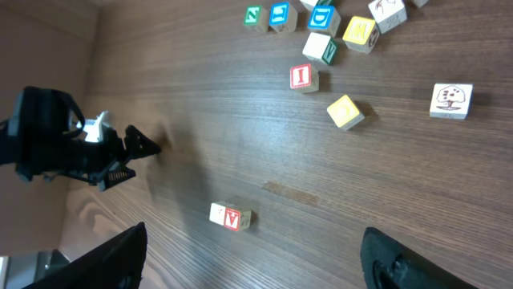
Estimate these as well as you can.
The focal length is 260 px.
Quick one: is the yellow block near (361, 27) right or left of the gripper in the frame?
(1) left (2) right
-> 2
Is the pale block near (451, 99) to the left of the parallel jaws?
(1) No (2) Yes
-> 1
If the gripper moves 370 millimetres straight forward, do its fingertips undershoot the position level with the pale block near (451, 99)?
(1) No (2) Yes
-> 1
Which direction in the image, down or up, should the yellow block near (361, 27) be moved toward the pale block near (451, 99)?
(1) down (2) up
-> 1
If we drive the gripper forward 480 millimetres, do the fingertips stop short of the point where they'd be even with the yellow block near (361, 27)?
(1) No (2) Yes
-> 1
